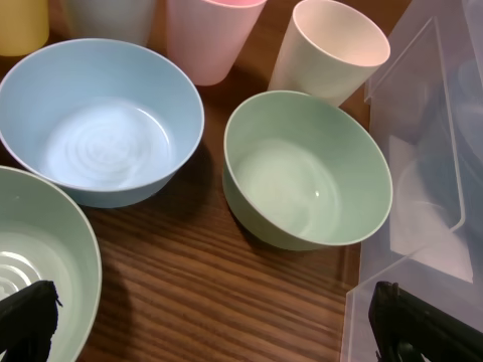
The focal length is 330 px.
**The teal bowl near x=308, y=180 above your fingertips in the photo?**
yes

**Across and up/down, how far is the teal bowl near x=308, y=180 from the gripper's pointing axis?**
right 7.4 cm; down 4.2 cm

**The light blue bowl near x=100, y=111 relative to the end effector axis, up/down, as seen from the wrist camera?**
up 1.1 cm

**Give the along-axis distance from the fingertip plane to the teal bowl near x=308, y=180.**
16.5 cm

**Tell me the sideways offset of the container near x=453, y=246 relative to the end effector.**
right 10.4 cm

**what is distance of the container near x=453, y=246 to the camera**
14.1 cm

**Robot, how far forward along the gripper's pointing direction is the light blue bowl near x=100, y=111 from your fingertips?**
17.5 cm

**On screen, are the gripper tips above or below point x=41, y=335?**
above

